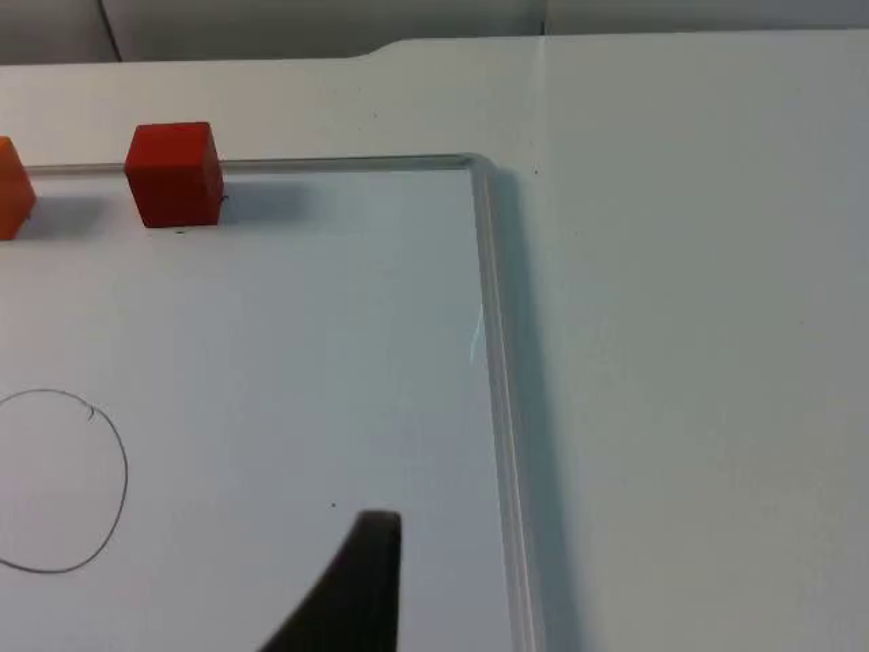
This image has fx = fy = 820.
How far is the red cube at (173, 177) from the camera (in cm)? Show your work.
Real size ≈ 6.8 cm
Endpoints: (171, 123), (176, 228)
Size in pixels = sqrt((176 - 171)^2 + (228 - 123)^2) = 105 px
Distance from the camera = focal length * real size / size in pixels = 820 * 6.8 / 105 = 53.1 cm
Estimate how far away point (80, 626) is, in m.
0.39
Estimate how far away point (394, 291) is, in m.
0.52
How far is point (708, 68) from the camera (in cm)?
69.2
